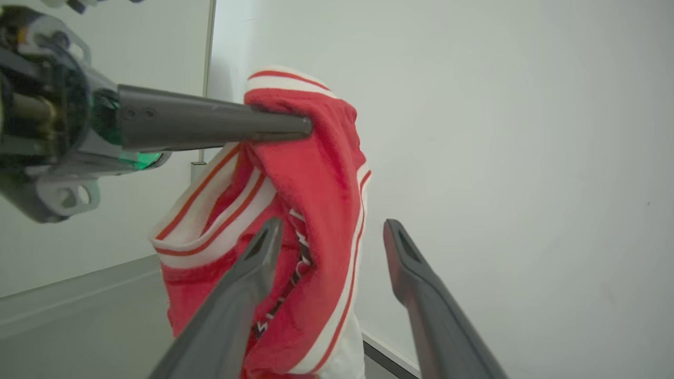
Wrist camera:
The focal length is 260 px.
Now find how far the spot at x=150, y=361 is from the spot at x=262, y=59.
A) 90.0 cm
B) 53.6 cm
A
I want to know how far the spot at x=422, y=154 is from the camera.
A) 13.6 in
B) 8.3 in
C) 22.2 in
C
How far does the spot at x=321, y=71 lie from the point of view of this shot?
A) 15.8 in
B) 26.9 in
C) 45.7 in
B
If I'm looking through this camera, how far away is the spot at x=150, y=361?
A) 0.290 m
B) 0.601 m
B
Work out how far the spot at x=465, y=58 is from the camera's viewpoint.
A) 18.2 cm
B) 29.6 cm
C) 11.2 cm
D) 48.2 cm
D
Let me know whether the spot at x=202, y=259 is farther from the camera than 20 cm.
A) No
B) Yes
A
